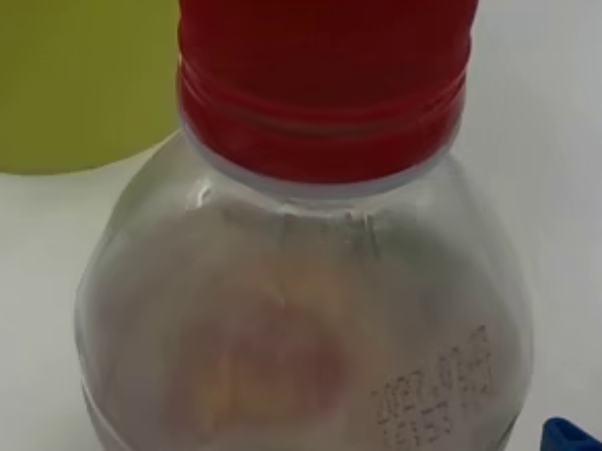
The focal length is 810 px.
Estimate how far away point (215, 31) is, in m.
0.078
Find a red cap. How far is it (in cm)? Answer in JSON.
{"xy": [312, 11], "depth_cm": 7.2}
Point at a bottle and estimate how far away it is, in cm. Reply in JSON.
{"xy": [297, 349], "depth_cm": 9.3}
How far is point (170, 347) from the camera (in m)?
0.098
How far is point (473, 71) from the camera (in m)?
0.420
